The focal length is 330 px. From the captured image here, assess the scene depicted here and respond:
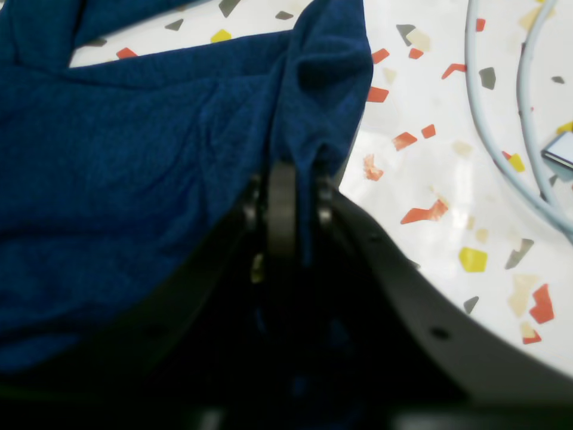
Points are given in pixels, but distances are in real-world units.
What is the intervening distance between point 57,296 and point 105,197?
0.05m

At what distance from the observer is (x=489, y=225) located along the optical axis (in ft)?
0.46

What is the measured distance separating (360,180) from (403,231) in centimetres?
2.9

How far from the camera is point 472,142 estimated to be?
0.14 metres

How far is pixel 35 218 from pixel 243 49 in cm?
11.7

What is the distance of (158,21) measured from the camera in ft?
0.55

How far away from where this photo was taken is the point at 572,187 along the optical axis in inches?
5.39

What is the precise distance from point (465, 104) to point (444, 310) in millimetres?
120

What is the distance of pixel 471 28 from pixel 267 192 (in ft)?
0.42

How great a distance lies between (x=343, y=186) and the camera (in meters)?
0.15

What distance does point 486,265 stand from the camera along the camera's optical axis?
0.14 metres

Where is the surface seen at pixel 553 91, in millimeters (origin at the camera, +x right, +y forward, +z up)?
(119, 141, 55)

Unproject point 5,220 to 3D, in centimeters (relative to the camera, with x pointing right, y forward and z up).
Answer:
(-12.0, 14.2, -0.2)

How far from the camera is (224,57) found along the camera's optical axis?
5.80 inches

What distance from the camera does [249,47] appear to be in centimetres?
14.6

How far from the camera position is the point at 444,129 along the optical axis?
0.15m

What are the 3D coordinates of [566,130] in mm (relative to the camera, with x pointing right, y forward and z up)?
(121, 137, 37)
